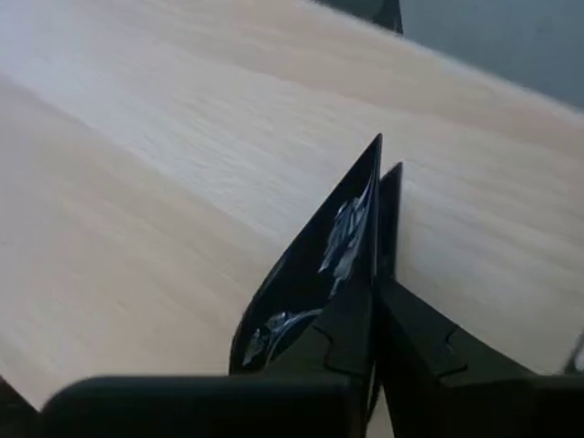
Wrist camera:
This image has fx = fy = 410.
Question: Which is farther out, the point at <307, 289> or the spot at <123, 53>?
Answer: It would be the spot at <123, 53>.

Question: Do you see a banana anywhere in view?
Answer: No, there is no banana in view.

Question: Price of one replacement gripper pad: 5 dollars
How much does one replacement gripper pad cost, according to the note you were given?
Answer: 5 dollars

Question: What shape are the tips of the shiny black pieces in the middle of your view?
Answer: Pointed, like narrow triangles

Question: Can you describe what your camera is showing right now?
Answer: My dark gripper is in front of a pale wooden surface, with glossy black pointed shapes at its fingers.

